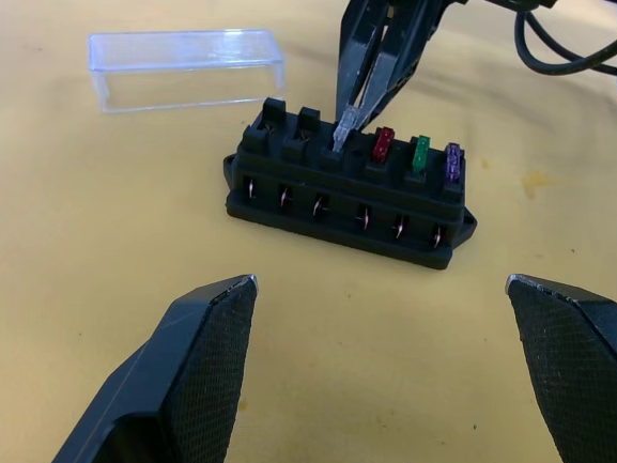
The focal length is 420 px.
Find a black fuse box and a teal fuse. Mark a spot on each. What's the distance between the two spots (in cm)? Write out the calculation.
Black fuse box: at (386, 209), depth ≈ 17.1 cm
Teal fuse: at (423, 141), depth ≈ 17.8 cm
Gap across the image ≈ 3.4 cm
Depth gap = 17.8 - 17.1 = 0.7 cm
Total distance = √(gap across the image² + depth gap²) = √(3.4² + 0.7²) = 3.5 cm
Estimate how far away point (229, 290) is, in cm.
8.8
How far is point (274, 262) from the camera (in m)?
0.172
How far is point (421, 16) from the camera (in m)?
0.169
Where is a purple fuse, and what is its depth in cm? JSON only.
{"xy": [452, 166], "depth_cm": 17.4}
